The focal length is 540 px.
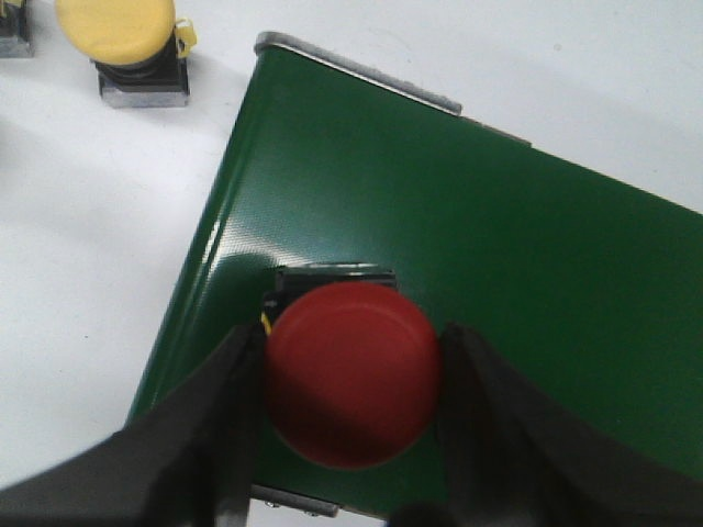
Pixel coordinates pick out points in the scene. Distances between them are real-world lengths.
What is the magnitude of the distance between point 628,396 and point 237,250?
164mm

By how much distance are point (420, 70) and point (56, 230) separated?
19.2 centimetres

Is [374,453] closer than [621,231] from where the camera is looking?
Yes

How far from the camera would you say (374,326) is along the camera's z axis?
0.379 ft

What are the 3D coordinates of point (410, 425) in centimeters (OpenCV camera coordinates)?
(1.2, 4.0, 11.6)

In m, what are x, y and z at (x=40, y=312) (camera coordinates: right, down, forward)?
(-0.138, 0.032, 0.239)

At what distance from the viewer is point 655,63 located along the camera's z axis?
314mm

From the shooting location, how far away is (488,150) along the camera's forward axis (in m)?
0.212

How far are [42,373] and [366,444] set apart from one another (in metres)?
0.186

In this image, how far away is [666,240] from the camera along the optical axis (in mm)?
225

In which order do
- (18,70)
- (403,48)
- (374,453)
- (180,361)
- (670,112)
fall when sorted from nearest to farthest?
(374,453) → (180,361) → (18,70) → (403,48) → (670,112)

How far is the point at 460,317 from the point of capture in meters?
0.205

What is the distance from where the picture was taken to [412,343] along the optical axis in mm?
116

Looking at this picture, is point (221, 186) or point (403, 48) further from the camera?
point (403, 48)

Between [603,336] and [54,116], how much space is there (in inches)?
10.05

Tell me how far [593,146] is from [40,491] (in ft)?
0.999

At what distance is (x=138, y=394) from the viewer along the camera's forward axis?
185 mm

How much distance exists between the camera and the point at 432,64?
0.285 m

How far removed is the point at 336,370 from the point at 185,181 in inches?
6.71

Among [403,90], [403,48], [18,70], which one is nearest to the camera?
[403,90]

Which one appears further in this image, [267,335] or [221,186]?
[221,186]

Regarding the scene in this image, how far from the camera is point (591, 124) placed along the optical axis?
0.991 feet

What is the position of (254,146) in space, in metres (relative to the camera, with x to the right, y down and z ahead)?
(-0.035, -0.033, 0.194)
